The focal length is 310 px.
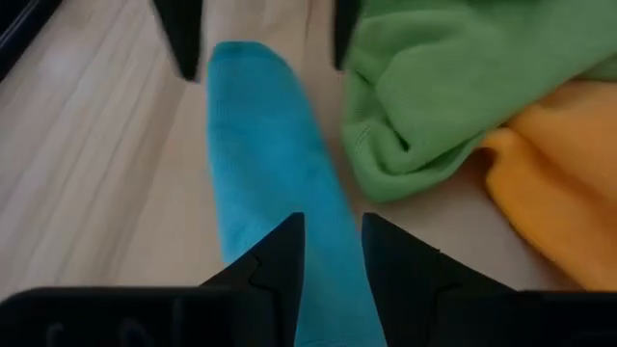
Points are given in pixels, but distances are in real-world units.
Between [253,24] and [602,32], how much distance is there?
0.265 metres

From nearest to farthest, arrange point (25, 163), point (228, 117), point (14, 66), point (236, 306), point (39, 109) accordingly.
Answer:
point (236, 306)
point (228, 117)
point (25, 163)
point (39, 109)
point (14, 66)

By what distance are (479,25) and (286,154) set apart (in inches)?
5.66

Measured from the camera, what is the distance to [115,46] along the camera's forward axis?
352mm

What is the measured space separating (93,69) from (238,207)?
28.8cm

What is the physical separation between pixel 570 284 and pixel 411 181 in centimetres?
8.8

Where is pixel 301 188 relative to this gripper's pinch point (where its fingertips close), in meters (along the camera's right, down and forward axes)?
(-0.016, -0.012, 0.070)

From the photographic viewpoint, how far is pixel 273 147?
0.631 ft

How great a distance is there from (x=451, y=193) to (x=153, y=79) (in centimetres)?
28.4

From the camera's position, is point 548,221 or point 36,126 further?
point 36,126

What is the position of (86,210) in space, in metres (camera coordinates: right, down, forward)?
(-0.173, 0.026, 0.238)

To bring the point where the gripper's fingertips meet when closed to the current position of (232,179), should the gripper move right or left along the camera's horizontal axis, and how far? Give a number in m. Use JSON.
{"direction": "left", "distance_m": 0.056}

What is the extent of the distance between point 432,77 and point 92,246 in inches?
9.89

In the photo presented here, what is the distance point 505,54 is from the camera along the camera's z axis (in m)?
0.176

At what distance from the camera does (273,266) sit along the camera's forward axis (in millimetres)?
67

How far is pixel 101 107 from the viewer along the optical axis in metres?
0.300

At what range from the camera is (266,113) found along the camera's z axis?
0.202m

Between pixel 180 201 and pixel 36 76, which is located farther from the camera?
pixel 36 76

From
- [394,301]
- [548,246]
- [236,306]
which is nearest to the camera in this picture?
[236,306]

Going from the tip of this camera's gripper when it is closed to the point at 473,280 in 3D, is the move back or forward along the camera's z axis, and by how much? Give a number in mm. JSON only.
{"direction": "back", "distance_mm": 48}

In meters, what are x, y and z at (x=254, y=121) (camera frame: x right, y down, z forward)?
(-0.036, -0.035, 0.199)

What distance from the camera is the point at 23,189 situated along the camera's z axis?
266 mm

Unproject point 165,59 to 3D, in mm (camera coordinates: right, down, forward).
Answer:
(-148, -119, 315)

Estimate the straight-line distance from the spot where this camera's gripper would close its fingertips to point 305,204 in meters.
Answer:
0.066

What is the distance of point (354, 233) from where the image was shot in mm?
169

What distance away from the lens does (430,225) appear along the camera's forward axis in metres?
0.175

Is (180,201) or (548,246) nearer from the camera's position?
(548,246)
